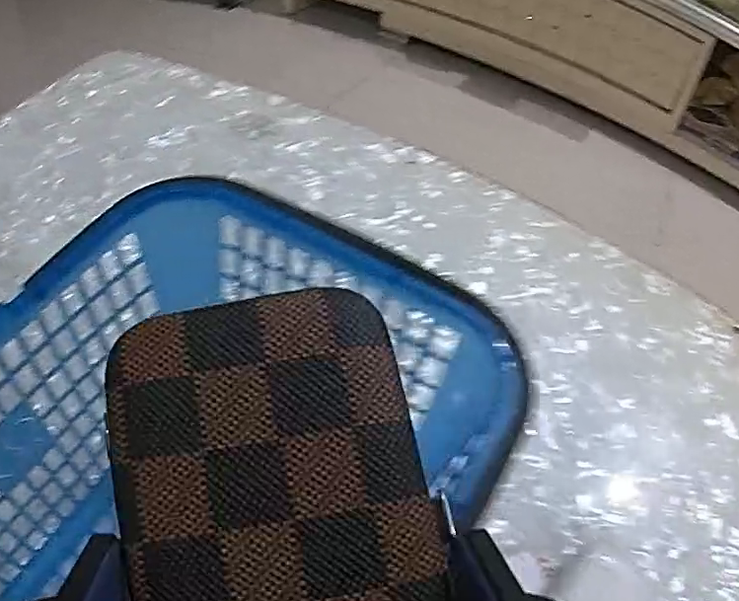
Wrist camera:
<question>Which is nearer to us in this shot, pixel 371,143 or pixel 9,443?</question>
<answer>Pixel 9,443.</answer>
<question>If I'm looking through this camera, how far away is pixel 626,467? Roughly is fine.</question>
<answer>347 mm.</answer>
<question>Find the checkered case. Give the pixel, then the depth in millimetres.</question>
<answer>287,543, 105 mm</answer>
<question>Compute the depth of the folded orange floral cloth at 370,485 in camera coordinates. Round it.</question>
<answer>Not visible.</answer>
